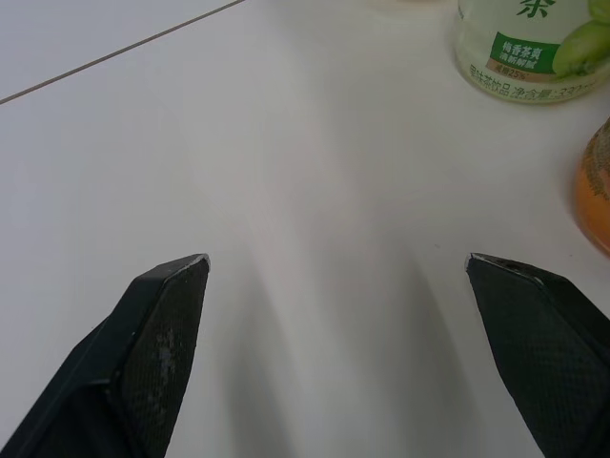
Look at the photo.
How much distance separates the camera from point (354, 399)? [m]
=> ~0.119 metres
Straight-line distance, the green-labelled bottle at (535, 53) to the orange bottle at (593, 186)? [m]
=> ~0.048 metres
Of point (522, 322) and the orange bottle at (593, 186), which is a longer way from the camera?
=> The orange bottle at (593, 186)
